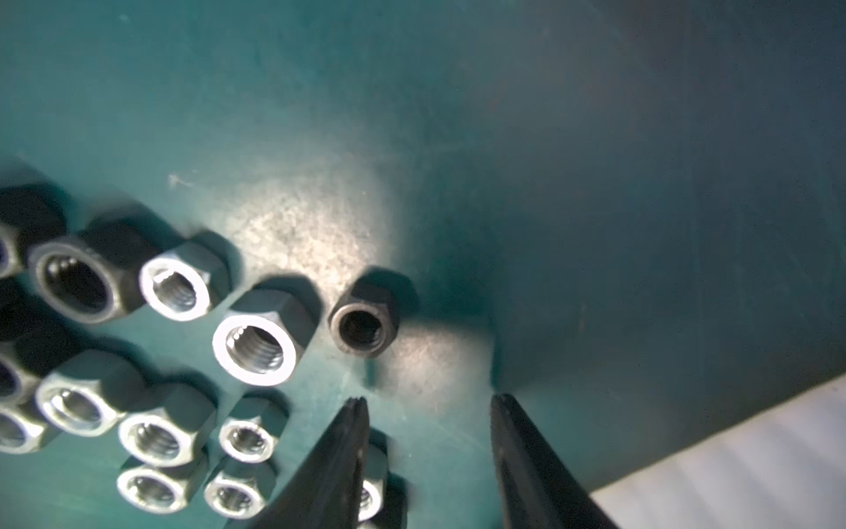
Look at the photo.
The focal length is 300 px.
Is the small silver nut seen at (257, 419) sitting left or right of the fingertips? Left.
How far away does the small silver nut seen at (257, 419) sit from the point where this was shot in cm? 9.9 cm.
